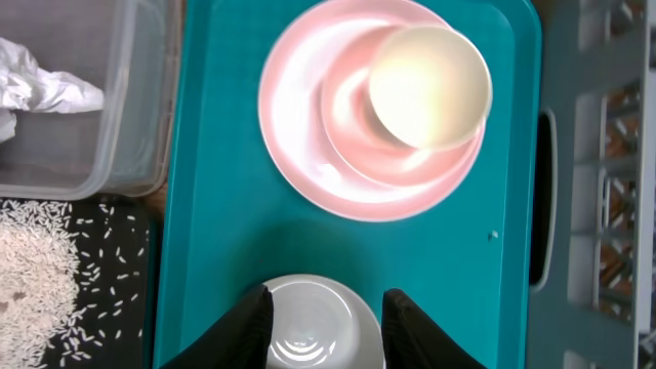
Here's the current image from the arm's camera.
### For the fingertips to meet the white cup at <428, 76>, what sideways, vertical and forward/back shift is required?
6.0 cm right; 4.4 cm up; 13.4 cm forward

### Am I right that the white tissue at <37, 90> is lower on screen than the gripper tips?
no

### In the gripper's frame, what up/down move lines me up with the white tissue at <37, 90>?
2.9 cm up

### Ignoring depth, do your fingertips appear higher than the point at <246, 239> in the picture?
no

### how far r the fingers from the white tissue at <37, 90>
27.7 cm

